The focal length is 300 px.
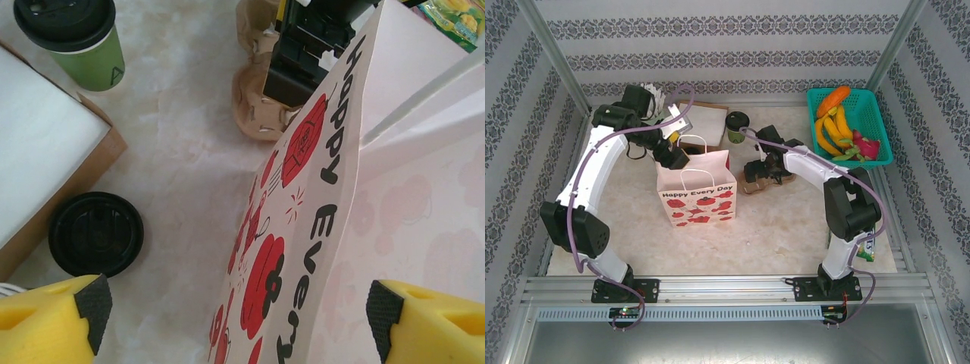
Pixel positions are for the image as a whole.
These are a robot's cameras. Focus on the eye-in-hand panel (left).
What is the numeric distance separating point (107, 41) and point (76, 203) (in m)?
0.166

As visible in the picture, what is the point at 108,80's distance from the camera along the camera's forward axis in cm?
35.2

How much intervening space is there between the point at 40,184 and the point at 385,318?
1.087ft

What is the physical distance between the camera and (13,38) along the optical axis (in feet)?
1.266

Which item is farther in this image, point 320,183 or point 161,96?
point 161,96

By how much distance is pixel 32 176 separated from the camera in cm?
30.5

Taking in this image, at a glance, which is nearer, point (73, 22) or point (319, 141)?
point (319, 141)

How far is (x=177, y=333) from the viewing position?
0.319 m

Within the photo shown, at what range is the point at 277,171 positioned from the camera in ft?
0.723

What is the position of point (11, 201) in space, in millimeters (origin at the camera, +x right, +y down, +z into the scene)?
(-228, 17, 297)

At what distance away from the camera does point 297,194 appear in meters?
0.159

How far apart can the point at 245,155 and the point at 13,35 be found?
0.343m

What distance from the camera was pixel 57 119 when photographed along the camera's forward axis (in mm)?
322

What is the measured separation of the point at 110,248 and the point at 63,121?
147 millimetres

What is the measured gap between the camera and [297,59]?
25.9 cm

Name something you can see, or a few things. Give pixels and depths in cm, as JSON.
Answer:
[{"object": "cup carrier", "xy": [251, 114], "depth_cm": 39.1}, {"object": "paper bag", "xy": [318, 228], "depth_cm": 11.4}, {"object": "takeout coffee", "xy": [76, 41], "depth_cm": 27.3}]

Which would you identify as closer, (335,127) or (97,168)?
(335,127)

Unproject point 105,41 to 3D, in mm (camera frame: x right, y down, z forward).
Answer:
(-132, -142, 295)
